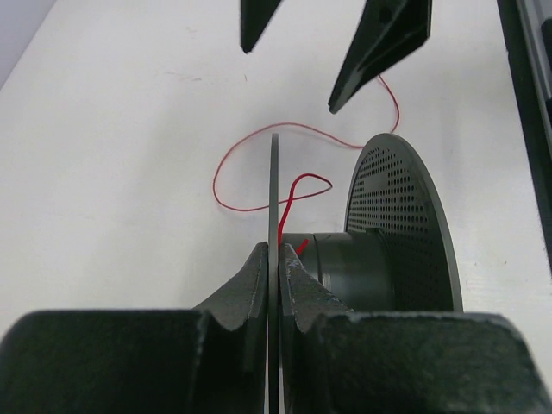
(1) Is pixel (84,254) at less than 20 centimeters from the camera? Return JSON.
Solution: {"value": false}
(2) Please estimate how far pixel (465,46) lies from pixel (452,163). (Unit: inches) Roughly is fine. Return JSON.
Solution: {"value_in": 8}
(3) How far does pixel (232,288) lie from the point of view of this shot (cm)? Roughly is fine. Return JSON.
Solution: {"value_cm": 9}
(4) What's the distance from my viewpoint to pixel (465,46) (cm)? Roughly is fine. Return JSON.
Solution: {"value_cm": 46}
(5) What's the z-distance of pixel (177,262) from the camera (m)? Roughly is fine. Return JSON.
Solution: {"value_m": 0.35}
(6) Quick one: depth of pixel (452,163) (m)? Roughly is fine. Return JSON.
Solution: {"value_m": 0.39}
